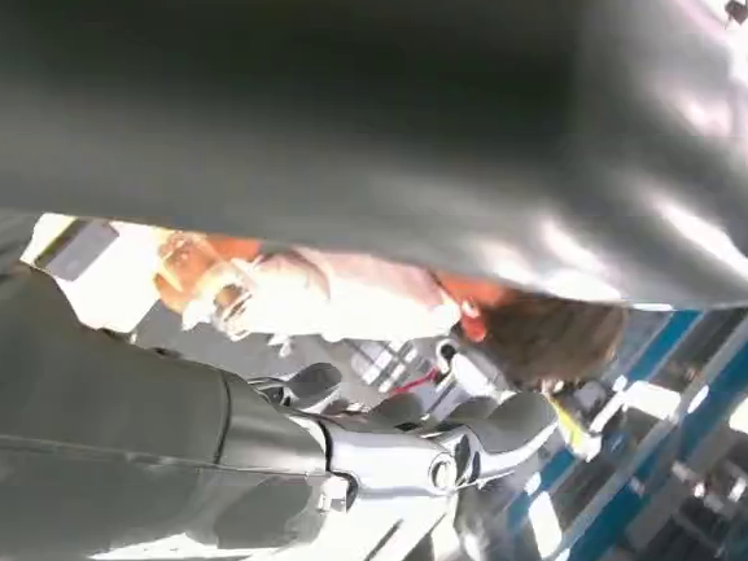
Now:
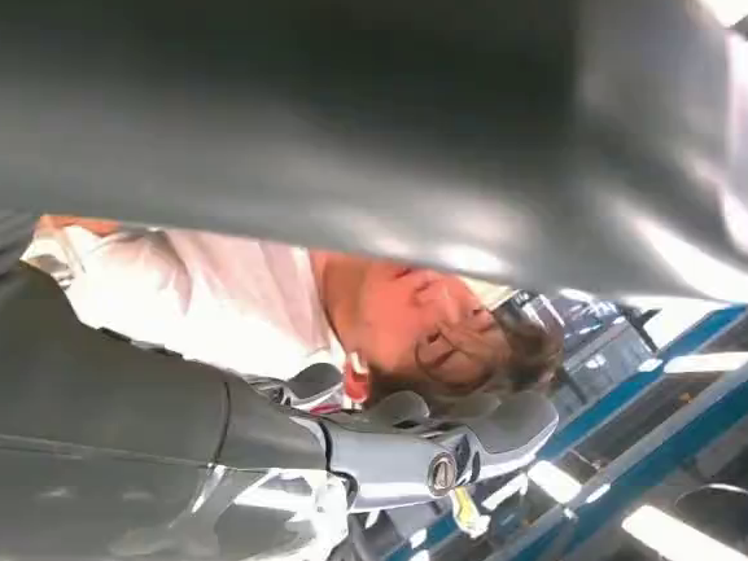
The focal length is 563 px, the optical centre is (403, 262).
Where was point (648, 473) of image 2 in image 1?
[745, 367]
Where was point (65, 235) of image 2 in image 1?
[233, 266]
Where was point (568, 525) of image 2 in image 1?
[676, 434]
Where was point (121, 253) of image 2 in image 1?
[271, 270]
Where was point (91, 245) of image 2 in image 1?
[249, 270]
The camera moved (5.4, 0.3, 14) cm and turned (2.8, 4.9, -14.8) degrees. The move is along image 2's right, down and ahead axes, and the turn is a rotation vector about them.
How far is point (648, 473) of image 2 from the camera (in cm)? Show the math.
In image 1: (745, 367)
Lens distortion: small
Without the rotation = (745, 367) rotated by (-2.8, -4.9, 14.8) degrees = (647, 466)
Parallax in y = 466 - 473 = -7 px, too small to triangulate
Depth by eye ~ 361.2 cm
